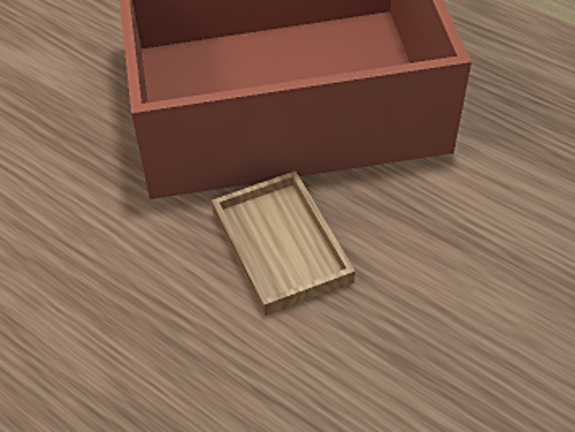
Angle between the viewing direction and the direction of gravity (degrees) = 38
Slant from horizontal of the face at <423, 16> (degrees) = 90
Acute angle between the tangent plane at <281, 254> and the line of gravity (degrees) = 90
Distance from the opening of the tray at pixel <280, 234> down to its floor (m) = 0.008
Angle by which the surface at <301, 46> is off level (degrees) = 0
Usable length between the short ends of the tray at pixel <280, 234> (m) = 0.074
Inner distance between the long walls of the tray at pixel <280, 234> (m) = 0.048
